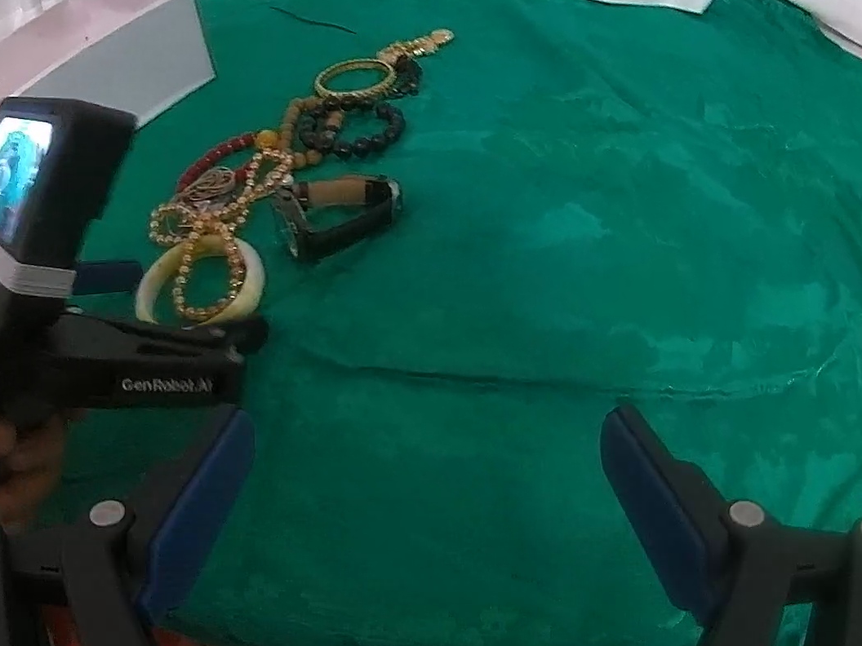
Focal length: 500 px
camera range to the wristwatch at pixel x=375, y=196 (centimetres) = 29.0
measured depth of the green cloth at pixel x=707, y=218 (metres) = 0.276
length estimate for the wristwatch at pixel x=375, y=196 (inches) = 2.7
